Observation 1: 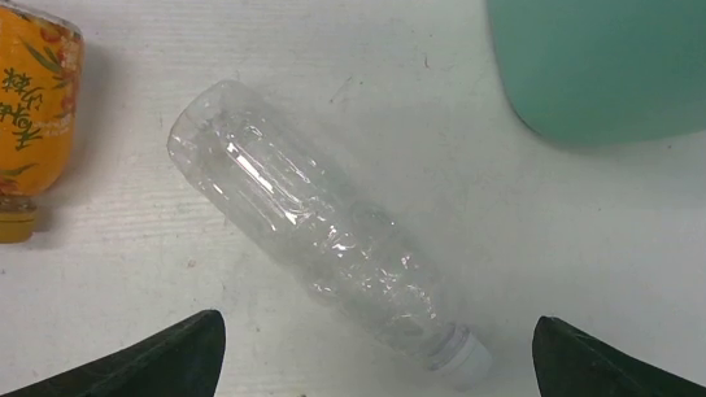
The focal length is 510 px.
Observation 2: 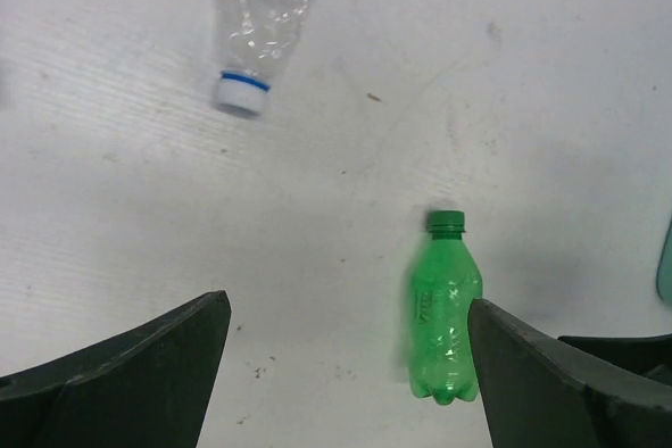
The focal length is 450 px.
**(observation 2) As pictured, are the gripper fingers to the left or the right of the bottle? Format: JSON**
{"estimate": "left"}

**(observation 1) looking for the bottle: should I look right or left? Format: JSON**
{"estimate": "left"}

